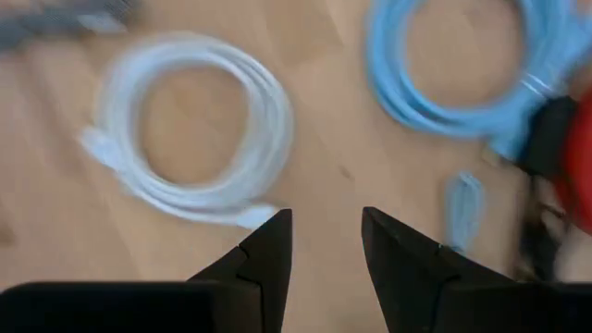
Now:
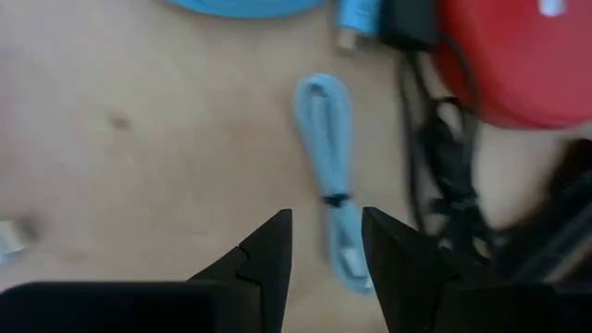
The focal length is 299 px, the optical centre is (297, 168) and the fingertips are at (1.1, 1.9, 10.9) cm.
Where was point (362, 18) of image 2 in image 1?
[507, 149]
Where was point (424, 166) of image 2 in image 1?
[521, 247]
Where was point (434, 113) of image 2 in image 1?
[539, 215]
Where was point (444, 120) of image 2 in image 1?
[543, 221]
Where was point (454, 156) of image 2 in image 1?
[549, 249]
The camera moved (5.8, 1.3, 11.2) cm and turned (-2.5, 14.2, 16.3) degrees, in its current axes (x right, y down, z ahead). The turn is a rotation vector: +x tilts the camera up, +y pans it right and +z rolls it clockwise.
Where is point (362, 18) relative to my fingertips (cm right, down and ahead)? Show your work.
Match in image 1: (507, 149)
Lens distortion: small
Corrected for the turn = (507, 149) rotated by (2.5, -14.2, -16.3) degrees = (400, 97)
Disparity in y = 97 - 18 = 79 px
Pixels from centre = 97 - 168 = -71 px
Depth = (focal length * move down - pixels from centre * move ahead) / disparity = (299 * 1.3 - (-71) * 11.2) / 79 = (388.7 - (-795.2)) / 79 = 1183.9 / 79 = 15.0 cm
Right of the camera = (x - centre x) * depth / focal length = (362 - 297) * 15.0 / 299 = 3.3 cm
Down from the camera = (y - centre y) * depth / focal length = (18 - 168) * 15.0 / 299 = -7.5 cm
Offset = (right, down, depth) - fingertips = (3.3, -7.5, 15.0) - (1.1, 1.9, 10.9) = (2.2, -9.4, 4.1) cm
Would closing now pinch that exact spot? no
